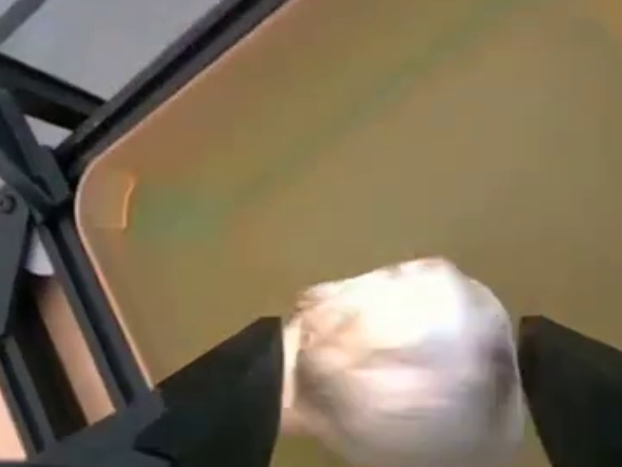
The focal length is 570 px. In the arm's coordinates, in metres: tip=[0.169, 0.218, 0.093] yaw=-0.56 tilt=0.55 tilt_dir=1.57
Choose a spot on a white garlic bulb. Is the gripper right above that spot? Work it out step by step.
White garlic bulb: at (401, 380)
Going straight down, the gripper lands at: (410, 348)
Gap right in the image: about -0.002 m
Gap up in the image: about -0.007 m
Image right, in the arm's axes = (cos(yaw), sin(yaw)) = (cos(-0.56), sin(-0.56)) = (0.847, -0.531)
Image up, in the arm's axes = (-sin(yaw), cos(yaw)) = (0.531, 0.847)
Move = gap right * image right + gap up * image up = -0.002 * (0.847, -0.531) + (-0.007) * (0.531, 0.847) = (-0.005, -0.005) m
Goal = tip + move = (0.169, 0.218) + (-0.005, -0.005) = (0.164, 0.213) m
Distance to move = sqrt((-0.005)^2 + (-0.005)^2) = 0.007 m
Lined up (within 0.02 m)? 0.007 < 0.02, so yes
